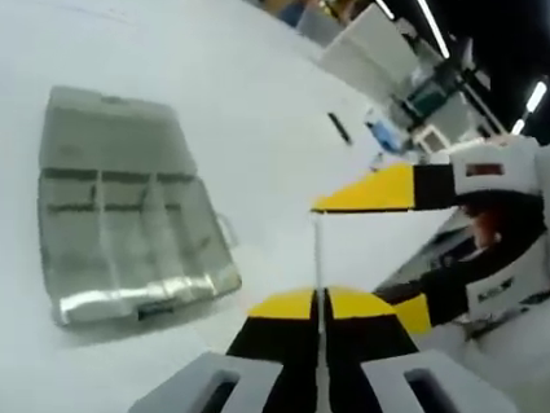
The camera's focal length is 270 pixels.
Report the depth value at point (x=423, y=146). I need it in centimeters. 119.5 cm
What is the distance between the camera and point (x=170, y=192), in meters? 0.257 m
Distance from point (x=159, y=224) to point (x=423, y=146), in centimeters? 131.7 cm
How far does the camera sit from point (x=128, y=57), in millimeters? 341 mm
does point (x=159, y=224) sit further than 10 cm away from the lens yes
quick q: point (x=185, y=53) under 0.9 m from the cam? yes
